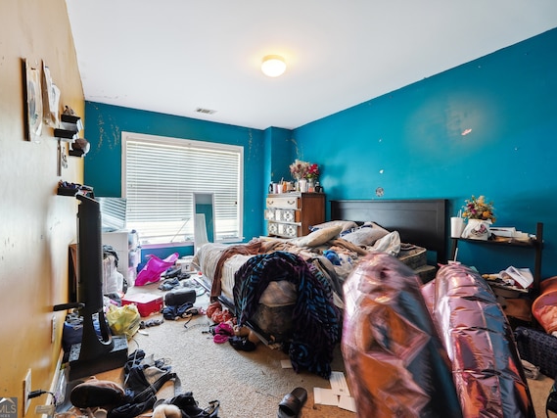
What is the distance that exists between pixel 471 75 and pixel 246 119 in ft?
10.2

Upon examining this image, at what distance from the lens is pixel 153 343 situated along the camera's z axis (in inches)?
81.4

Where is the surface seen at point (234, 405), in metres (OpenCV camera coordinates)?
(-0.25, 1.12, 1.45)

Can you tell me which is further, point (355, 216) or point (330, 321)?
point (355, 216)

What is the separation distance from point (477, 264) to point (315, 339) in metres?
1.94

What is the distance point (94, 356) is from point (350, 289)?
193cm

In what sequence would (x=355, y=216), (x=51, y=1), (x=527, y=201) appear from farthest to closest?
(x=355, y=216) → (x=527, y=201) → (x=51, y=1)

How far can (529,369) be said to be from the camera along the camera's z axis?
1772mm

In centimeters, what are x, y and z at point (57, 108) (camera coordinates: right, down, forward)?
(-133, -60, 149)

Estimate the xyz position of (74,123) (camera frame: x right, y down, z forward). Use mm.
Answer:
(-1349, -563, 1647)

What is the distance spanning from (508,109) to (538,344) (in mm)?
1938

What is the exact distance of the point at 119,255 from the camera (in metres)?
3.39

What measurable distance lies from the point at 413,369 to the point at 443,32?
2.74 metres

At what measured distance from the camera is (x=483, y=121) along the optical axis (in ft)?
8.46

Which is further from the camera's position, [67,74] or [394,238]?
[394,238]

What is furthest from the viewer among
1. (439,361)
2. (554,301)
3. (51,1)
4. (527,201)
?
(527,201)

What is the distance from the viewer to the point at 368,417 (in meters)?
0.49

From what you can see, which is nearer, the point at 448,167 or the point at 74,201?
the point at 74,201

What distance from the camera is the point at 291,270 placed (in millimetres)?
1825

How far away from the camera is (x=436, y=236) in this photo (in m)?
2.90

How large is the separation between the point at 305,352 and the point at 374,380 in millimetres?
1424

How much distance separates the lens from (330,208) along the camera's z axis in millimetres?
4278

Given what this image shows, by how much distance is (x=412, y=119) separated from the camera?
3.17 metres
